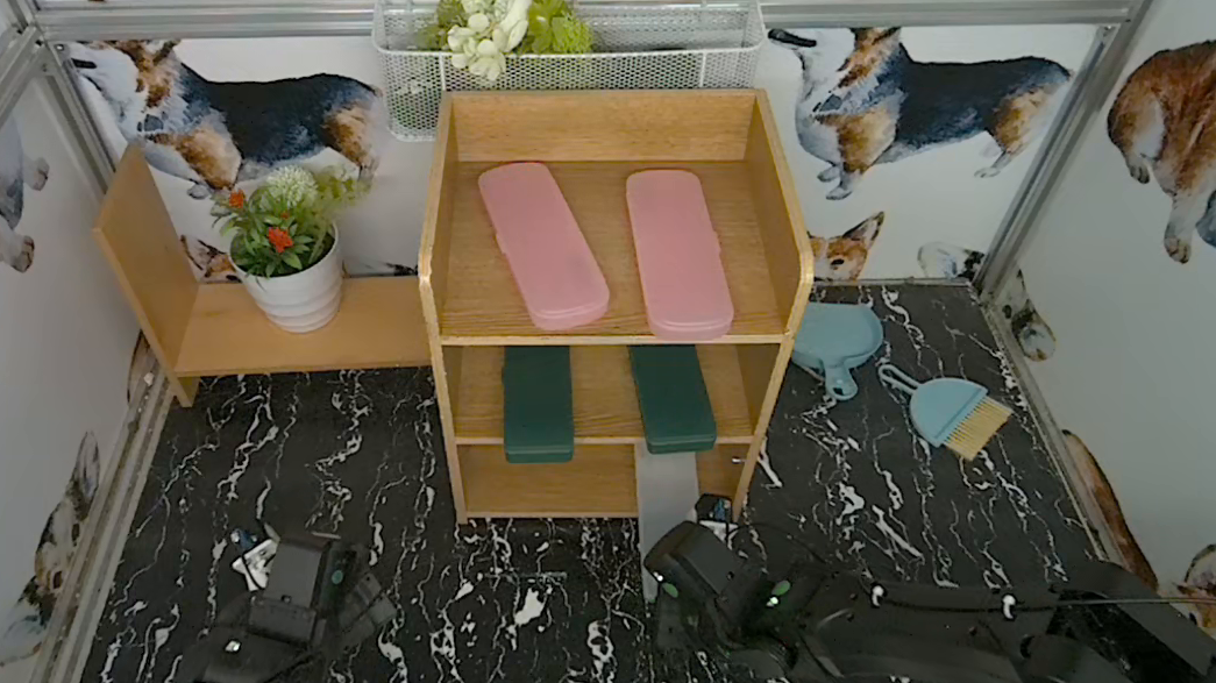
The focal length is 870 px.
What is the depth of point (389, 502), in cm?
102.6
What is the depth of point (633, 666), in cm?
89.9
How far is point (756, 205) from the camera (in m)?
0.870
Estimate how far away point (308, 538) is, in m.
0.669
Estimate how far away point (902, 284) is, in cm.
128.1
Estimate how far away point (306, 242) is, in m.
1.006
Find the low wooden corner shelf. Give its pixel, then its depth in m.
(203, 328), 1.117 m
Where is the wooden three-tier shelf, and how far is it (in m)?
(754, 217), 0.862 m
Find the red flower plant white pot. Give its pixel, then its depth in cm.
(285, 243), 99.4 cm
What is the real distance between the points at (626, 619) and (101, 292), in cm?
68.8
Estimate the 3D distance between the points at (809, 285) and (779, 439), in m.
0.412
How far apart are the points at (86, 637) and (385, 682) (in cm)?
33.7
